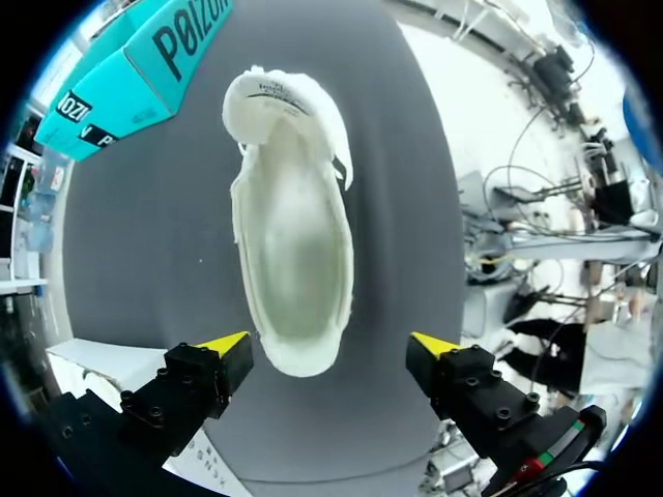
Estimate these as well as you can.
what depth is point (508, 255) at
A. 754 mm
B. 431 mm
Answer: A
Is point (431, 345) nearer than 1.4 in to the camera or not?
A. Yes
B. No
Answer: B
